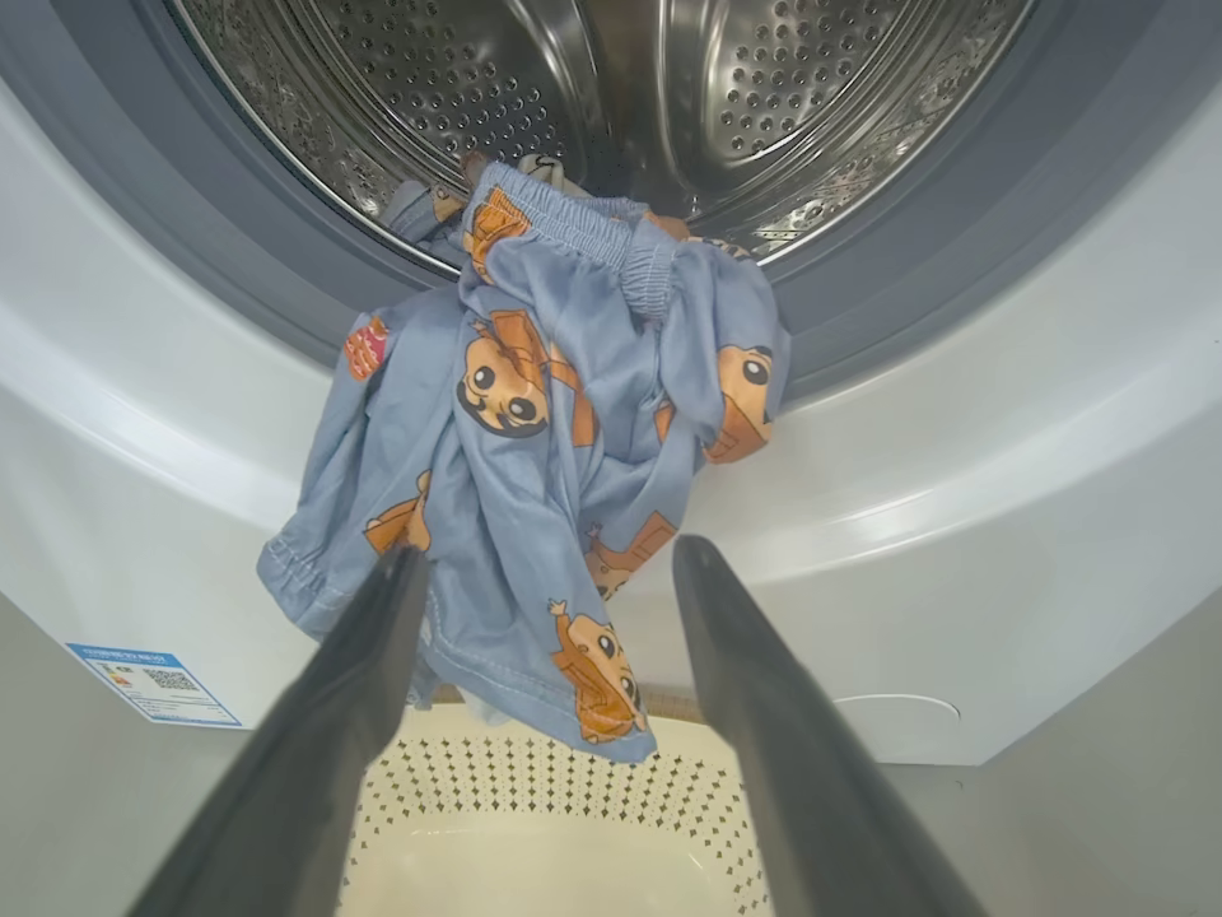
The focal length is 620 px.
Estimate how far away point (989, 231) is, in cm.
17.4
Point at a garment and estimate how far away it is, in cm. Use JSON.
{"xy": [542, 392], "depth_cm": 18.9}
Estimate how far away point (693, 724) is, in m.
0.319
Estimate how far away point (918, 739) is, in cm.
37.2
